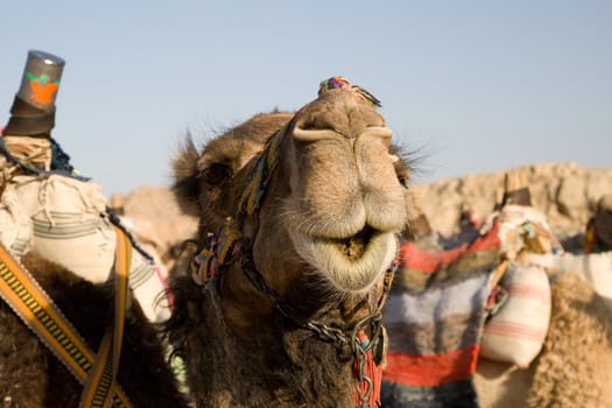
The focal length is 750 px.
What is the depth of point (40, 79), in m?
3.682
